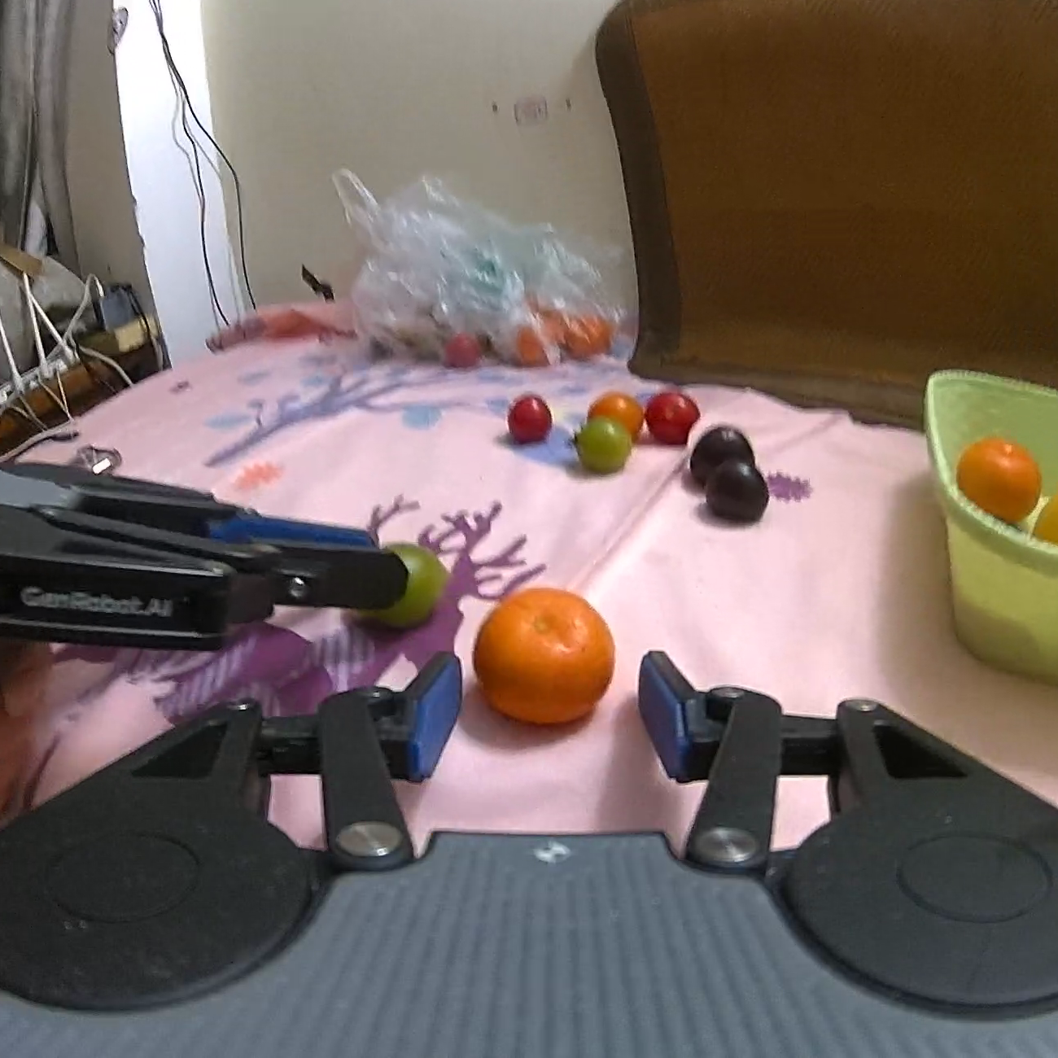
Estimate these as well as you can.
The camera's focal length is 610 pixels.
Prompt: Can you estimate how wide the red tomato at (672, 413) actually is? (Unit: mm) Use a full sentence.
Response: From the image, the width of the red tomato at (672, 413) is estimated at 26 millimetres.

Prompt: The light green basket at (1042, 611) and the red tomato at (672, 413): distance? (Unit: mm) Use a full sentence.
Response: Measured point to point, the light green basket at (1042, 611) and the red tomato at (672, 413) are 208 millimetres apart.

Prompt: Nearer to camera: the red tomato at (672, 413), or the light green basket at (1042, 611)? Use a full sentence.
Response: Between the red tomato at (672, 413) and the light green basket at (1042, 611), the lens is nearest to the light green basket.

